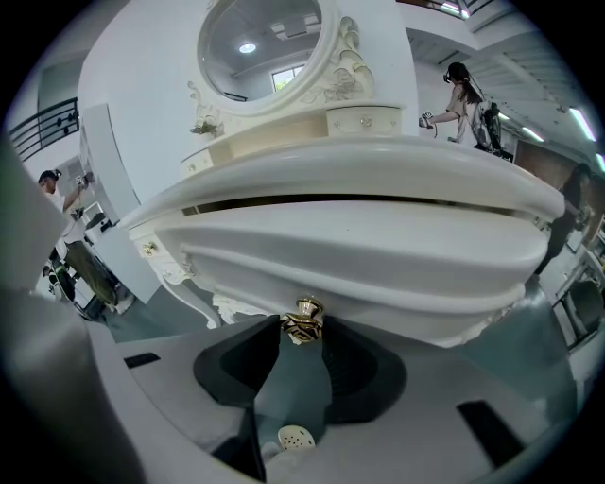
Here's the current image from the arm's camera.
Input: I want to know how far the gold drawer knob near (304, 320) is from the camera. A rough figure will do.
Output: 9cm
Input: From where this photo was taken, how far away is the surface at (177, 293)? A rough figure will do.
Output: 48cm
Input: Checking: how far is the gold drawer knob near (304, 320) from the surface at (176, 302)? A rough figure will do.
Output: 126cm
Input: Which is the more faraway one, the surface at (347, 373) or the surface at (324, 130)?
Output: The surface at (324, 130)
Input: How much further from the lens than the surface at (356, 333) is the surface at (176, 302)? A rough figure will do.
Output: 75cm
Input: Report the depth value at the surface at (272, 145). A rough figure will do.
Output: 39cm
